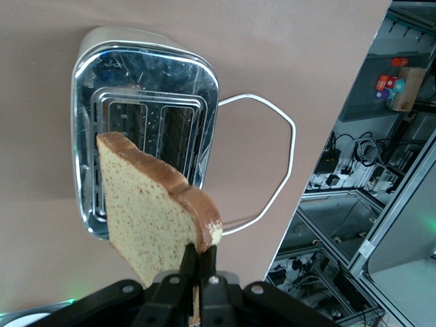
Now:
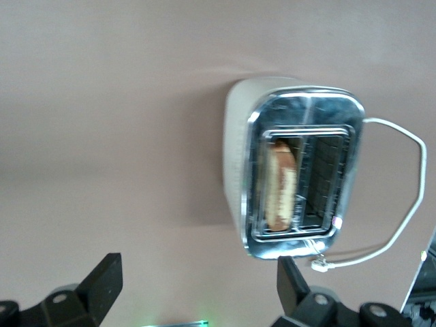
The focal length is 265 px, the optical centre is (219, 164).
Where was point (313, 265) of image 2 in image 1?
hidden
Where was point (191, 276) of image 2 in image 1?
[50, 254]
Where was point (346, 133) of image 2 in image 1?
[198, 105]
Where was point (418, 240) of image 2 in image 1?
[286, 211]
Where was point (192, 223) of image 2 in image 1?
[45, 196]
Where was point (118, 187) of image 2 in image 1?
out of view
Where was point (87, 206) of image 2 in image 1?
out of view
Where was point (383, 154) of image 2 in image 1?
[259, 132]
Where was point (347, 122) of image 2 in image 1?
[199, 93]
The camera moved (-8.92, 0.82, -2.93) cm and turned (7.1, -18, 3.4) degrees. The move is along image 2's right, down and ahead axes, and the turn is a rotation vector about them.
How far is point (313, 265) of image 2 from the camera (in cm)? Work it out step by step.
Same point in image 1: hidden, so can't triangulate
Estimated depth ≈ 63.6 cm
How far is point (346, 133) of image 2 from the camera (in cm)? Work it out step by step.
Same point in image 1: (198, 105)
Lens distortion: small
Corrected for the turn = (198, 105) rotated by (-7.1, 18, -3.4) degrees = (280, 137)
Disparity in x = 280 − 346 = -66 px
Pixels from centre = 280 − 219 = 61 px
Depth = (focal length × move right − pixels from centre × move ahead) ÷ disparity = (265 × (-8.92) − 61 × (-2.93)) ÷ (-66) = (-2363.8 − (-178.73)) ÷ (-66) = -2185.07 ÷ (-66) = 33.1 cm
